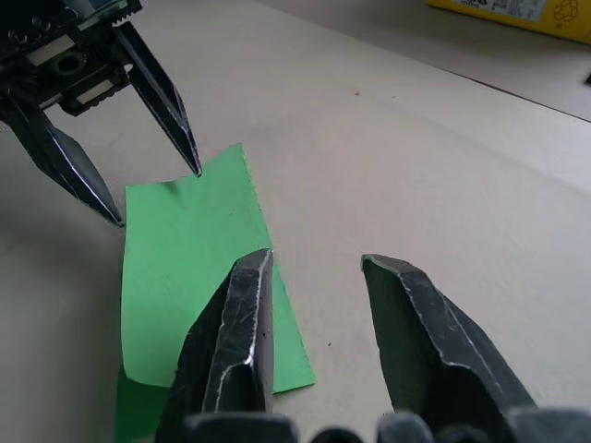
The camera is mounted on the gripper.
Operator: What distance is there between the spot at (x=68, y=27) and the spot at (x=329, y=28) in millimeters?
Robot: The distance is about 221 mm.
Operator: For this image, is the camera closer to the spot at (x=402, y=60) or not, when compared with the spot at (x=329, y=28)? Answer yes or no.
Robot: yes
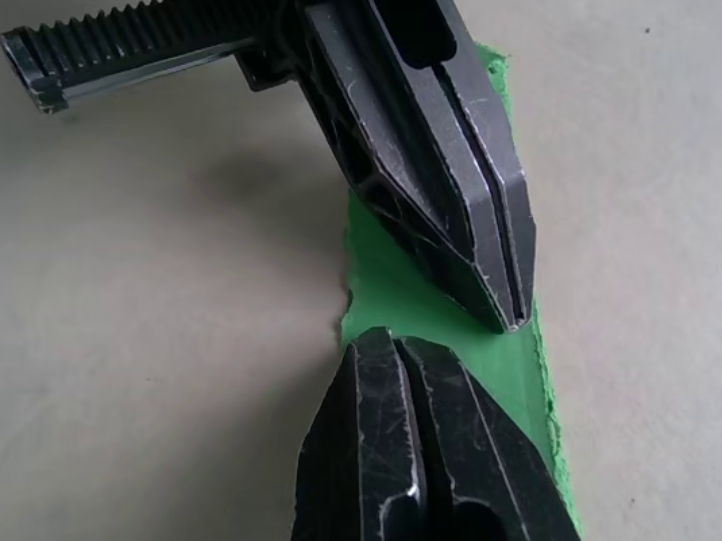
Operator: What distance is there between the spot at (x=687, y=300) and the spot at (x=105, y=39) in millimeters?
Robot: The distance is about 128 mm.
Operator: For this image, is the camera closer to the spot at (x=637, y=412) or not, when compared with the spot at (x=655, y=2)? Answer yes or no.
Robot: yes
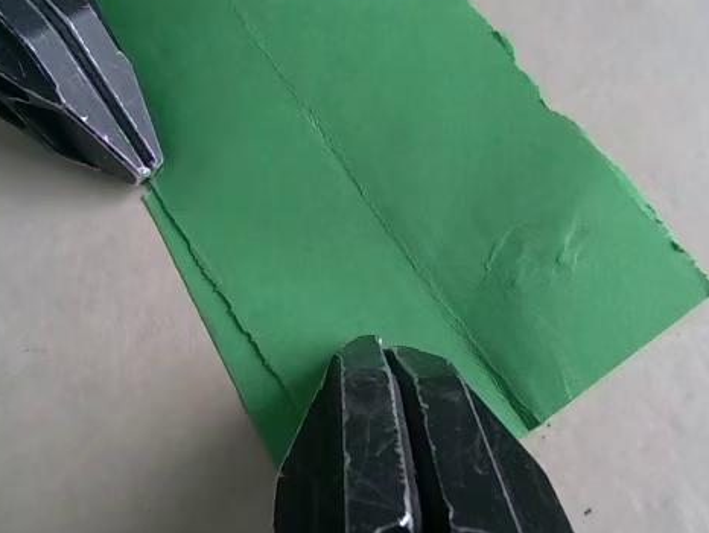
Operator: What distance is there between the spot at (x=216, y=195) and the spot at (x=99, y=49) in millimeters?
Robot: The distance is about 33 mm.
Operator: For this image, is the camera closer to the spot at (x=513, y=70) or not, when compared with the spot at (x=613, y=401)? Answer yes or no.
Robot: no
